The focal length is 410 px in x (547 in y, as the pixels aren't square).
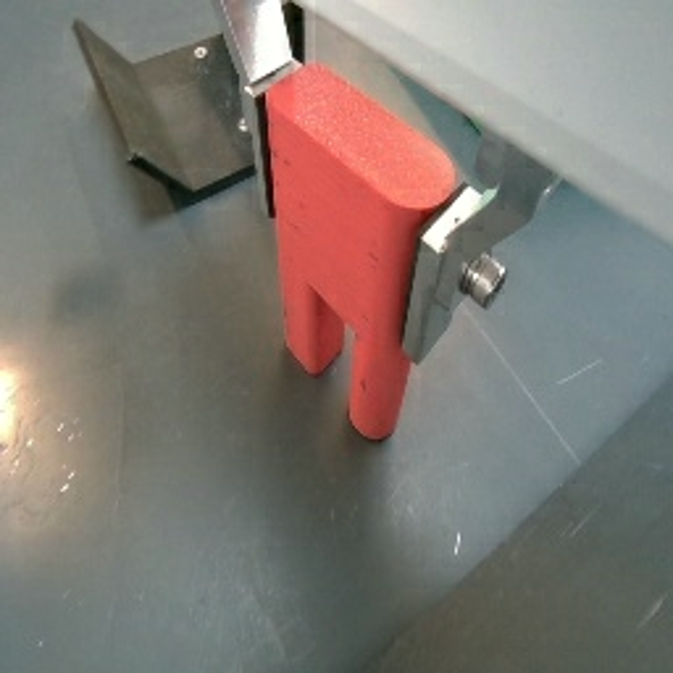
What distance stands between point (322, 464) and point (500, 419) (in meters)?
0.087

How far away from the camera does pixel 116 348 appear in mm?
202

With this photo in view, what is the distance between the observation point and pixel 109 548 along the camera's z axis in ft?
0.534

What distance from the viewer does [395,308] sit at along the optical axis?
0.131m

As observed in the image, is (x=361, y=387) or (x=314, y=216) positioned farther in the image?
(x=361, y=387)

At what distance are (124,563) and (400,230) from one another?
0.468ft

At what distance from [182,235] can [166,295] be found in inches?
1.32

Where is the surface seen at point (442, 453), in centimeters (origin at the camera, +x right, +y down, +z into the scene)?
(5.2, 4.0, 18.6)

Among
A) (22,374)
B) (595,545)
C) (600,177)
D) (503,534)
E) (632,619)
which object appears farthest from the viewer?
(22,374)

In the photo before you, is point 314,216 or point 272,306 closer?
point 314,216

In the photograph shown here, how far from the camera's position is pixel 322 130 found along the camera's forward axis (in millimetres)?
120

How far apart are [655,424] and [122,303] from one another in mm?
257

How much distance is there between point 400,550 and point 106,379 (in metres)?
0.147

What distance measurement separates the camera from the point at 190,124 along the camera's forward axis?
26.9cm

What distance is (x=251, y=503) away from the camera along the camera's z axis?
173mm

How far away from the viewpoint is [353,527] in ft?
0.559

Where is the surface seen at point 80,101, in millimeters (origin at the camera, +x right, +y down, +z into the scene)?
(-176, -125, 287)

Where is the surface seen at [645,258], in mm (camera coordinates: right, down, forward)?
(190, -35, 243)

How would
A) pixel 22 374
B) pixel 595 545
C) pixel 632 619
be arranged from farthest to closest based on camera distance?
1. pixel 22 374
2. pixel 595 545
3. pixel 632 619

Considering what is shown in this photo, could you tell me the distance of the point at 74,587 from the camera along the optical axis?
156 mm

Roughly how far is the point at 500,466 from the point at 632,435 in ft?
0.187

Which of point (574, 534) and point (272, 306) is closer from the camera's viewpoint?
point (574, 534)

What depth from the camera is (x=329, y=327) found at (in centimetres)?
18.7
